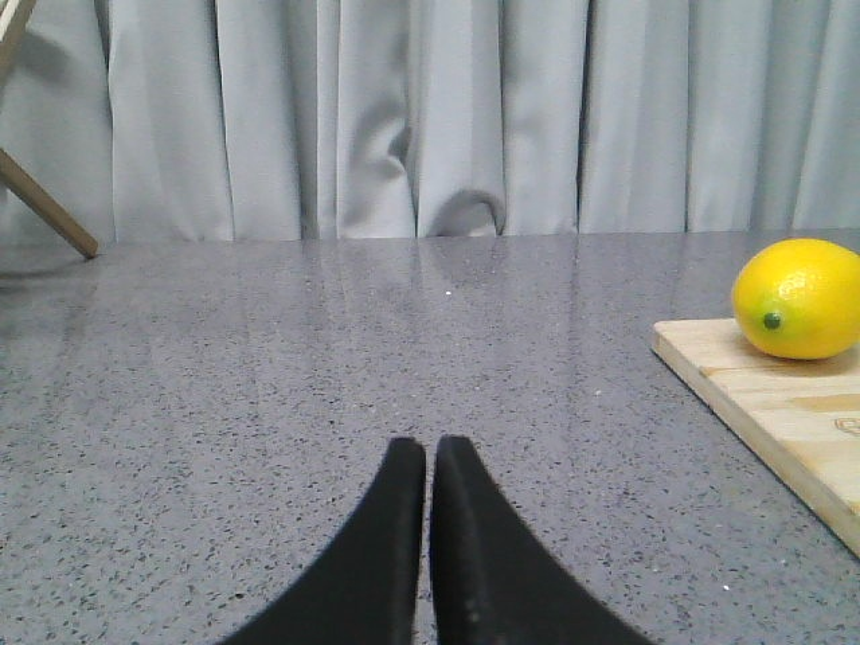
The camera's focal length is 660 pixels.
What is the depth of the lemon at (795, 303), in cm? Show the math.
Physical size ≈ 6.3 cm
Opposite edges: (795, 239), (795, 358)
Apparent size = 358 - 239 = 119 px
Distance from the camera = focal length · physical size / apparent size = 660 · 6.3 / 119 = 34.9 cm
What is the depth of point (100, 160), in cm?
70.5
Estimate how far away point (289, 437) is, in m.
0.329
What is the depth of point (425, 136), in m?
0.712
